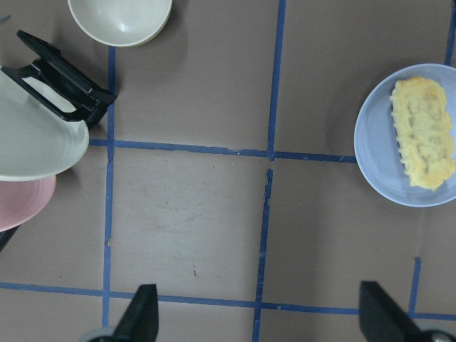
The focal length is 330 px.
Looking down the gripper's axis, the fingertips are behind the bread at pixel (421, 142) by 11.4 inches.
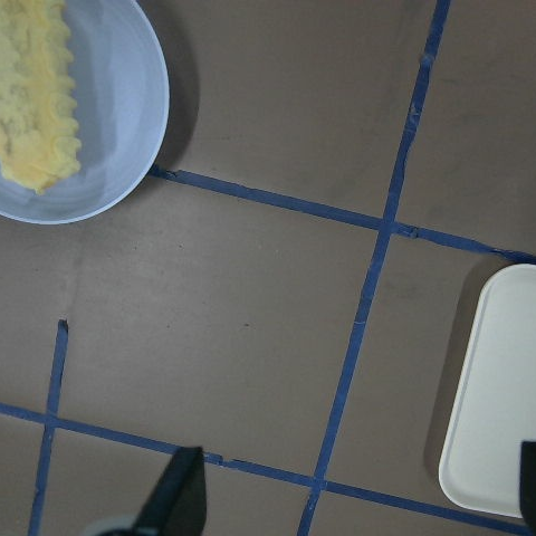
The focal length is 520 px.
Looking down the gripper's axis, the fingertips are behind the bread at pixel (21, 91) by 8.7 inches.
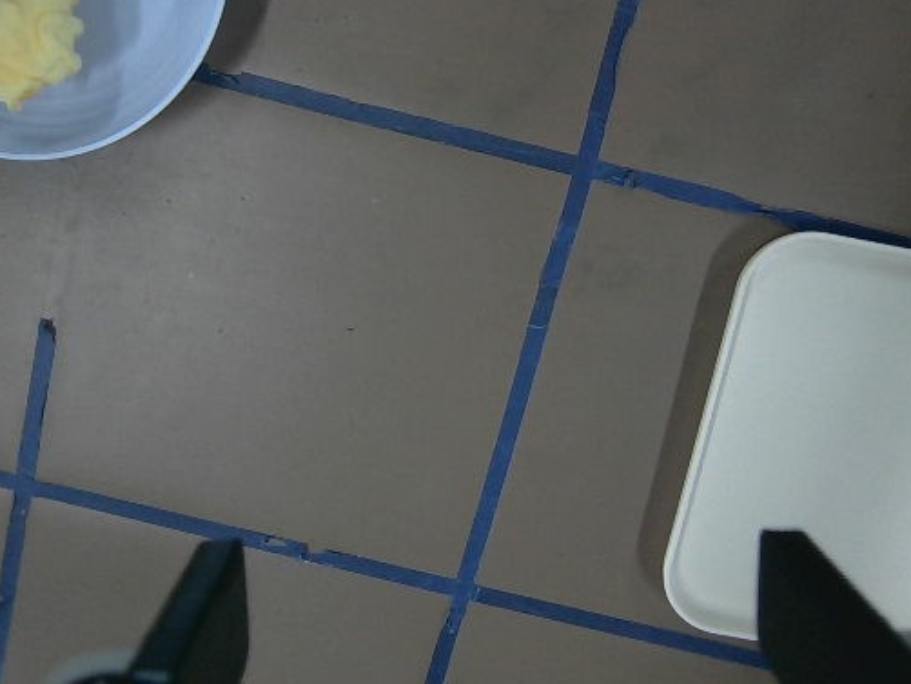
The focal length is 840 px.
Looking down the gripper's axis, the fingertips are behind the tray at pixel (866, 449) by 10.7 inches.
